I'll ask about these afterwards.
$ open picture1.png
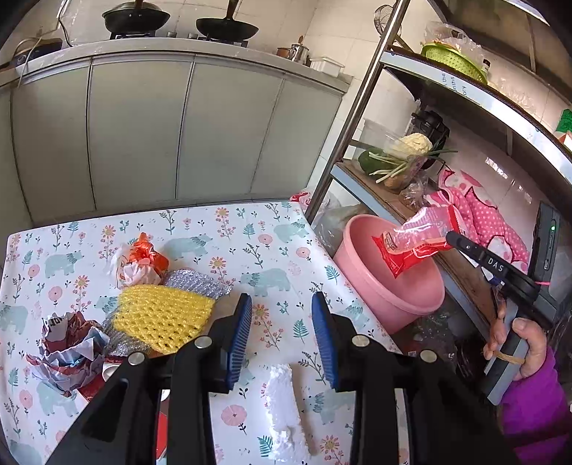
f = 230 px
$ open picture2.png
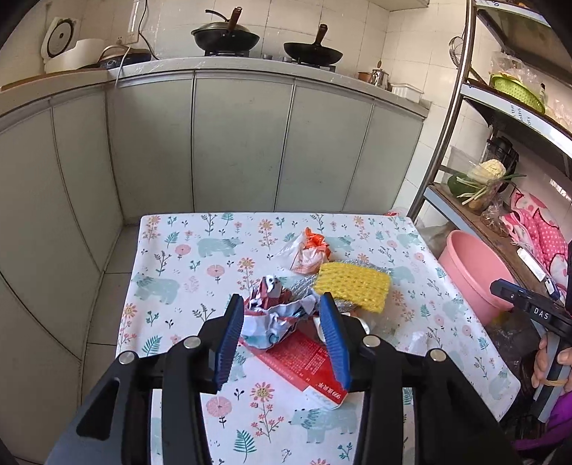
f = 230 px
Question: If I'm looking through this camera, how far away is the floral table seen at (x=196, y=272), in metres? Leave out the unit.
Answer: 0.270

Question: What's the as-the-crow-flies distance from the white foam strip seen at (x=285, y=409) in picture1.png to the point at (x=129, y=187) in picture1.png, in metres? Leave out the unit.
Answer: 0.991

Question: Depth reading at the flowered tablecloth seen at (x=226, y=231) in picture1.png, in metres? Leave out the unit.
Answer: 0.325

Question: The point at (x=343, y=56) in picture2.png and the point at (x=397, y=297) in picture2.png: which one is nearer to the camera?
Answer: point at (x=397, y=297) in picture2.png

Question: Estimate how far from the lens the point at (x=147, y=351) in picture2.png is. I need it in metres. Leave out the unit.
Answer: 0.173

